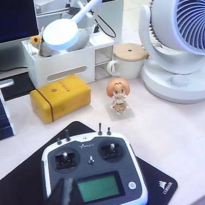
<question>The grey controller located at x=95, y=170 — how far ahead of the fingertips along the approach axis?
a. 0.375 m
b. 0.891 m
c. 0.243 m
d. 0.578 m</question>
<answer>c</answer>
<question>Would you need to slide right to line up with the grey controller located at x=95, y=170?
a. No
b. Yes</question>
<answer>b</answer>
